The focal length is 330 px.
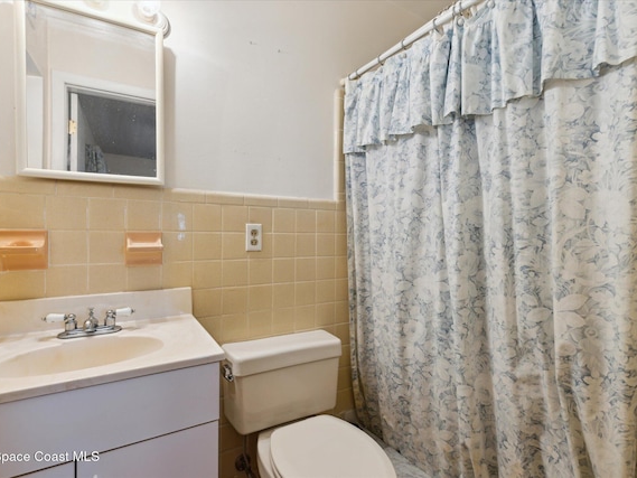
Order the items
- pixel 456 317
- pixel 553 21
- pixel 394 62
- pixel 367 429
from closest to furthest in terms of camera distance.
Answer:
pixel 553 21, pixel 456 317, pixel 394 62, pixel 367 429

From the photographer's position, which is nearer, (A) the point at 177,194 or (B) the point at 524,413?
(B) the point at 524,413

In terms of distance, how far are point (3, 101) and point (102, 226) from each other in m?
0.46

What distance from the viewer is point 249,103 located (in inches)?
54.5

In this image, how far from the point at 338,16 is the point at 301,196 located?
0.93 meters

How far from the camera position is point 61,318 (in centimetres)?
96

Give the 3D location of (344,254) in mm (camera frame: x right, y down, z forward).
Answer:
(126, 78, 1640)

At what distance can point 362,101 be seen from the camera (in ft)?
4.88

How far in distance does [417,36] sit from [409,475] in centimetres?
172

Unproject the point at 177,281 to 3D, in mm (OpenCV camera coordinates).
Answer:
(-538, 162, 1218)

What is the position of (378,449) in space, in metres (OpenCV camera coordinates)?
(0.19, 0.67, 1.05)

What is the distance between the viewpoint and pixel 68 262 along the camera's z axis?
1.04 m

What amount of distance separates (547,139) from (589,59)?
20 cm

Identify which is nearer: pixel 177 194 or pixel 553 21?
pixel 553 21

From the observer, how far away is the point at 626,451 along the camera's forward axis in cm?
80

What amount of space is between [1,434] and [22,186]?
72cm

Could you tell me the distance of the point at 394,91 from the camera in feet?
4.41

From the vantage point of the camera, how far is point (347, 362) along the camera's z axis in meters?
1.67

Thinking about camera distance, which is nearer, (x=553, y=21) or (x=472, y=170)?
(x=553, y=21)

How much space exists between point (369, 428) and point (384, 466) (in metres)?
0.70

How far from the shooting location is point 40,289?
1009 millimetres

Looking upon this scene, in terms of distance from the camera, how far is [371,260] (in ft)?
4.97

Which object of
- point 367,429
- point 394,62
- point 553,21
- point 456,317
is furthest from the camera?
point 367,429
